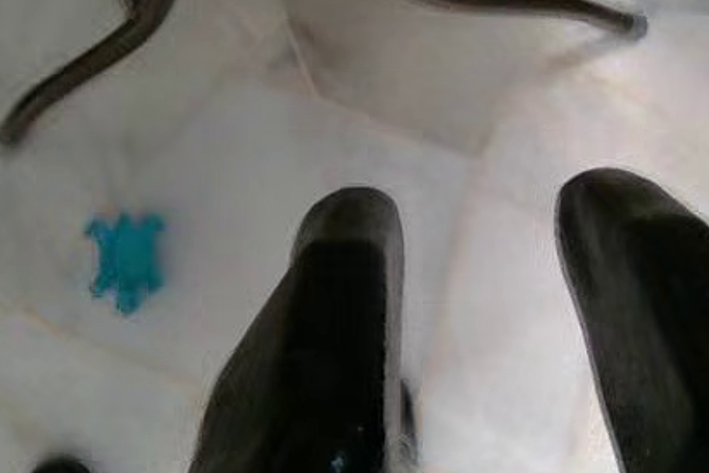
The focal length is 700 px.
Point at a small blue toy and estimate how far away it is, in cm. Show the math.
Pixel: (130, 271)
Edge pixels: (124, 214), (124, 313)
Span in pixels = 313 − 214 = 99 px
Real span ≈ 9.1 cm
Depth = focal length × real span ÷ span in pixels = 700 × 9.1 ÷ 99 = 64.3 cm
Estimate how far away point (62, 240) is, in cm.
65.8
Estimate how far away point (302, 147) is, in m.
0.675
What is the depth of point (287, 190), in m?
0.668
